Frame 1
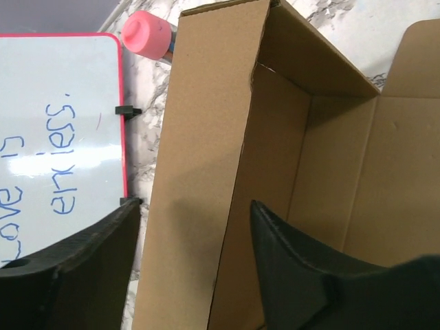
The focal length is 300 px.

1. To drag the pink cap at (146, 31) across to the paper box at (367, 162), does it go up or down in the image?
Down.
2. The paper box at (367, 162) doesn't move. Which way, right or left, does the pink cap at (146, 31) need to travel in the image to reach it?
Right.
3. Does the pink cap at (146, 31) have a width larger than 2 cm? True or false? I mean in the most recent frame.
True.
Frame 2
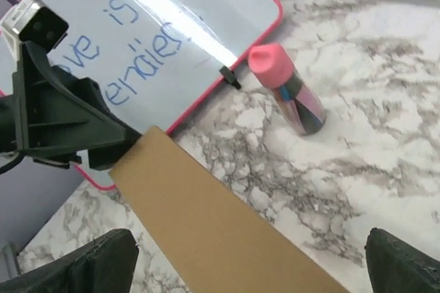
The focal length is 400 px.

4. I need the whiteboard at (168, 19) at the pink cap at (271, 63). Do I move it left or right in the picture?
Right.
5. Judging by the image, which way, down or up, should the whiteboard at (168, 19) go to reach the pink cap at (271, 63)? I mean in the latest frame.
Down.
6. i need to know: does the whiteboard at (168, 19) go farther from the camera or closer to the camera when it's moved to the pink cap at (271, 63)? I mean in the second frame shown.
Closer.
